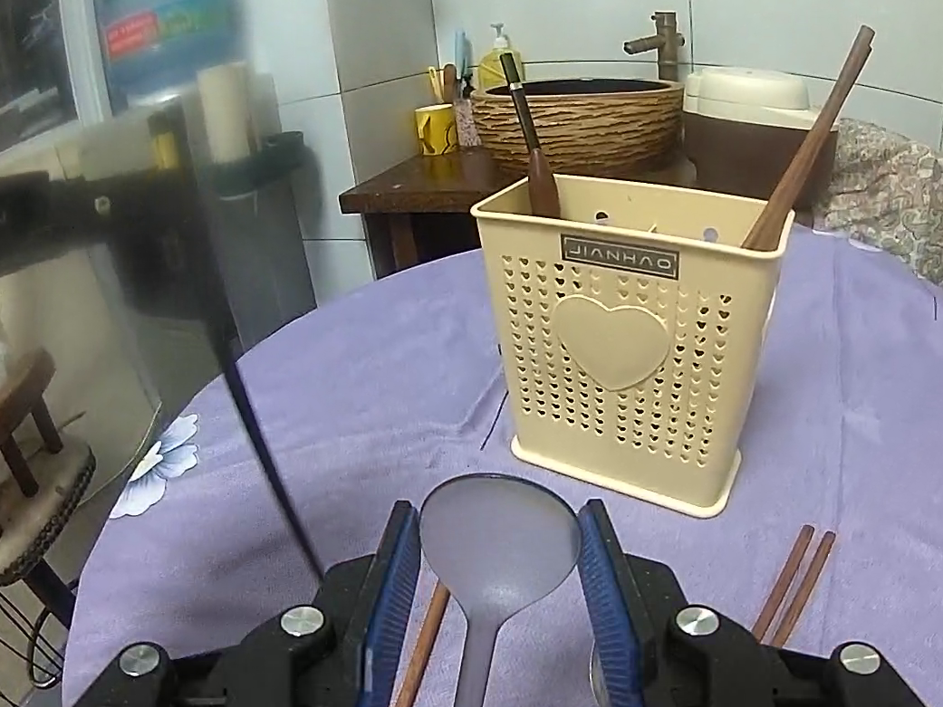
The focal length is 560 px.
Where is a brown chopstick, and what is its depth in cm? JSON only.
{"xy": [419, 658], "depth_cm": 22.5}
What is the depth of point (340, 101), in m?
0.90
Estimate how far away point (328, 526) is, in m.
0.30
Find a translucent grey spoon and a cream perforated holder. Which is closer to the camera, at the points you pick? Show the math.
Translucent grey spoon: at (500, 539), depth ≈ 12.5 cm
Cream perforated holder: at (631, 307), depth ≈ 23.3 cm
Compare the depths: 12.5 < 23.3
Answer: translucent grey spoon
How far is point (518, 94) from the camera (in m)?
0.28
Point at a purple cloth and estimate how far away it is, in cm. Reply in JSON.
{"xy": [903, 429], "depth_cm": 30.5}
